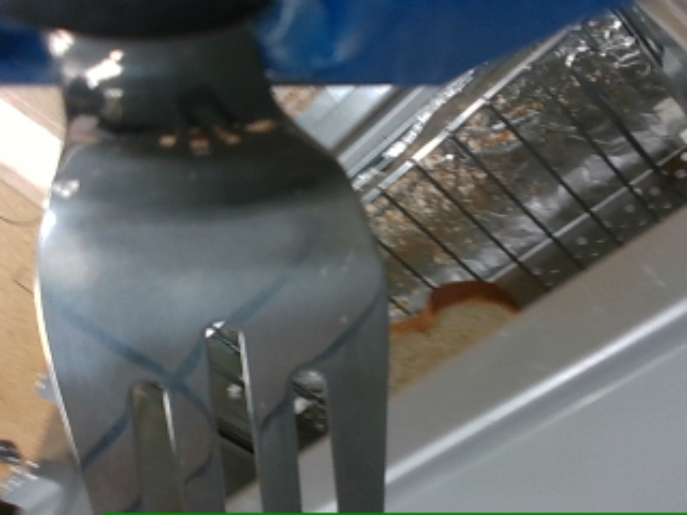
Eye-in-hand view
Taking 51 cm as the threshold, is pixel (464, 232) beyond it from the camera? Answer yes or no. no
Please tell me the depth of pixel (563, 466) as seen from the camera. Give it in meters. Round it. 0.19 m.
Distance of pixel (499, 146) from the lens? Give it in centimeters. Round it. That's 32 cm.
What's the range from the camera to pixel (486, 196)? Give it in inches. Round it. Roughly 13 in.
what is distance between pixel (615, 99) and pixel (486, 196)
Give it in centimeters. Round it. Close to 7 cm.
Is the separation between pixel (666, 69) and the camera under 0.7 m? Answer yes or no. yes
